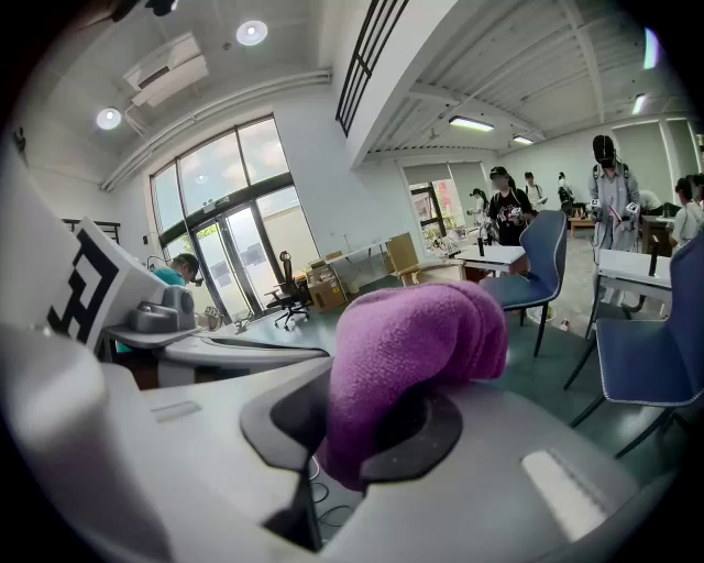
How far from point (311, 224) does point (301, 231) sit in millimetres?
341

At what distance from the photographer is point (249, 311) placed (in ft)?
10.695

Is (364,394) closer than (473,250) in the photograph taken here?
Yes

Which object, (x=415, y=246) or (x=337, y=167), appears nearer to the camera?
(x=337, y=167)

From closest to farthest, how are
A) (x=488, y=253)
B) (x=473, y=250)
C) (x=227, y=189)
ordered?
1. (x=488, y=253)
2. (x=473, y=250)
3. (x=227, y=189)

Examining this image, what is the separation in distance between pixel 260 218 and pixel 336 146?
7.063 feet

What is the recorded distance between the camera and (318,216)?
3055mm

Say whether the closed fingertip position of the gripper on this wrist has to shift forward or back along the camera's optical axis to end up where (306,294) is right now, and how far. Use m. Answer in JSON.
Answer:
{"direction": "forward", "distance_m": 2.674}

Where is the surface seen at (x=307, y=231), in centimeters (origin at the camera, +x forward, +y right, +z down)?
(328.3, -100.3, -99.9)

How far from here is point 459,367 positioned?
2.83 inches

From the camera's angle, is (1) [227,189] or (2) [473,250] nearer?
(2) [473,250]

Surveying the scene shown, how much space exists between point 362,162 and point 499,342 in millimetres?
3817

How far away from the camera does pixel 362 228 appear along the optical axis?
3.274 meters

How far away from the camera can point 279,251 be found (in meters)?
3.214

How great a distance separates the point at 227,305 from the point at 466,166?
740.5cm

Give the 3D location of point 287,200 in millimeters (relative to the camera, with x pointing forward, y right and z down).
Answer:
(3114, -1417, -1641)

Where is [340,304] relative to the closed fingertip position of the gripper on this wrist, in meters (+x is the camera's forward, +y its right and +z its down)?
(2.548, -0.246, 0.337)

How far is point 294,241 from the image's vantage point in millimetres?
3252

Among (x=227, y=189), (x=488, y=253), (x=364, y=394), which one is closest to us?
(x=364, y=394)

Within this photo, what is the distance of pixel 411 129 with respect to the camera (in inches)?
90.47

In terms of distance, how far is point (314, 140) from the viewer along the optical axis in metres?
2.764

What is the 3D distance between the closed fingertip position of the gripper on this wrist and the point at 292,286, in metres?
2.635

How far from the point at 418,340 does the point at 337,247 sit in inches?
127.38

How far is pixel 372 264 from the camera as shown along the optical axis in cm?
324.2

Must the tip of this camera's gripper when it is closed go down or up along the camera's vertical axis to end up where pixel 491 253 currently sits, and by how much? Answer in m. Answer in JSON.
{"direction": "up", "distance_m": 0.290}

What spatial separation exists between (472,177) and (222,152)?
6612mm

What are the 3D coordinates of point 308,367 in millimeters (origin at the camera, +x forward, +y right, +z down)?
(85, -27, 49)
